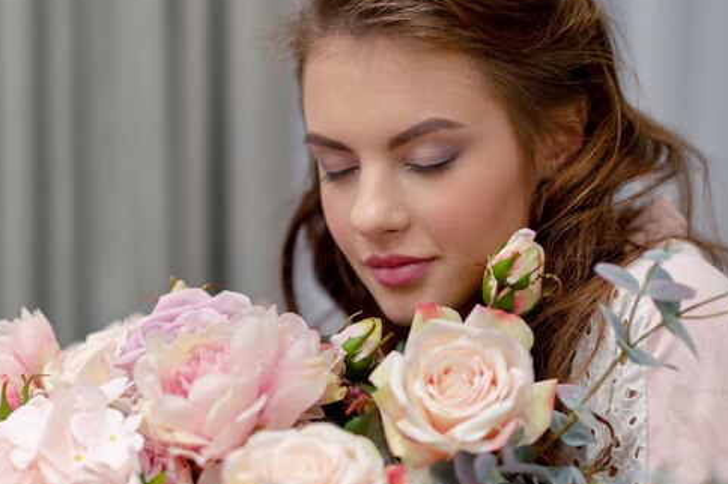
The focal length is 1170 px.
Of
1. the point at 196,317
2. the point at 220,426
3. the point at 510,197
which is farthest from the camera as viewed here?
the point at 510,197

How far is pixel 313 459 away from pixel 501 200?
1.45ft

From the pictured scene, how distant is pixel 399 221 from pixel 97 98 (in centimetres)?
107

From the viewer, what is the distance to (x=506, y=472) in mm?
705

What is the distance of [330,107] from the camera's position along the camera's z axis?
1.02 m

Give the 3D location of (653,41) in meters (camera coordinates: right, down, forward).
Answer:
(0.45, -0.31, 1.84)

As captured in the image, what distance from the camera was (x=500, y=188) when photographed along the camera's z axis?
1.02 metres

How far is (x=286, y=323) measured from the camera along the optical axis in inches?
29.8

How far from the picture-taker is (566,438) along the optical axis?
742 millimetres

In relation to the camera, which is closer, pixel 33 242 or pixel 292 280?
pixel 292 280

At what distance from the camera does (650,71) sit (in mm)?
1843

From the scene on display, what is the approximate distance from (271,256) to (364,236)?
960 mm

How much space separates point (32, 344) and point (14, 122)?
1.01 meters

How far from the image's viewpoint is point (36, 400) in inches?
30.5

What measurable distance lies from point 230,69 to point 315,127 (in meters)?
0.93

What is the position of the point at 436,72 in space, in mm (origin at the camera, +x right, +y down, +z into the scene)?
(62, -144, 996)

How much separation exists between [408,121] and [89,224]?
1091mm

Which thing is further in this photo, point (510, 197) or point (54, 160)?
point (54, 160)

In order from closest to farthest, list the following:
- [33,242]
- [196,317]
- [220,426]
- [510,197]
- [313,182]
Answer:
[220,426]
[196,317]
[510,197]
[313,182]
[33,242]

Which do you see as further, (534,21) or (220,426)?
(534,21)

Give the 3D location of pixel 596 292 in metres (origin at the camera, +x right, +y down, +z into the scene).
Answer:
(0.19, 0.04, 0.97)

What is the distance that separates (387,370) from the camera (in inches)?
28.2

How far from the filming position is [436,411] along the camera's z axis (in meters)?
0.69
